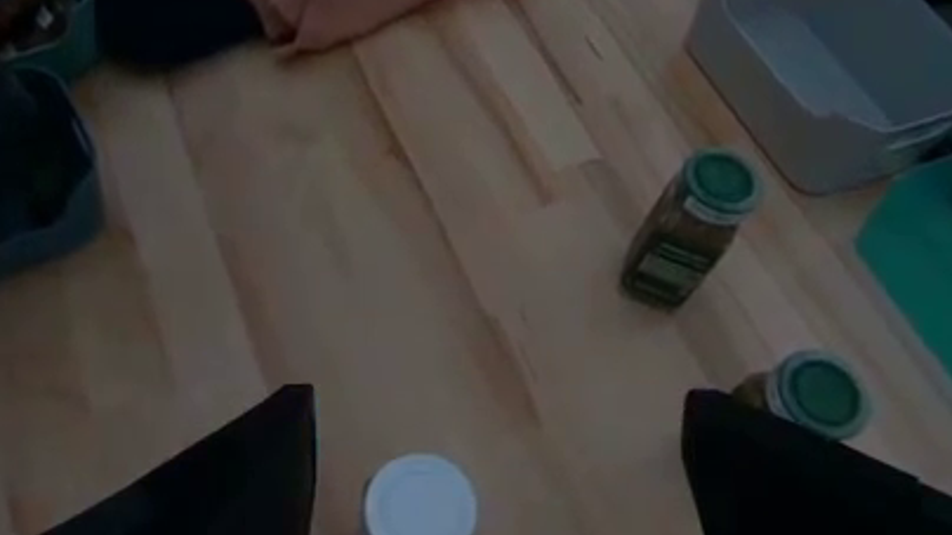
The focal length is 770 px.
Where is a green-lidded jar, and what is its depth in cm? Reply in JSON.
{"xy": [712, 194], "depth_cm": 40.8}
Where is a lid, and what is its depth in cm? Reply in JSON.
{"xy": [420, 493], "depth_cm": 30.7}
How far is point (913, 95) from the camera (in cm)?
58.3
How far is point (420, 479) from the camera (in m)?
0.310
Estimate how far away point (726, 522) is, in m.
0.094
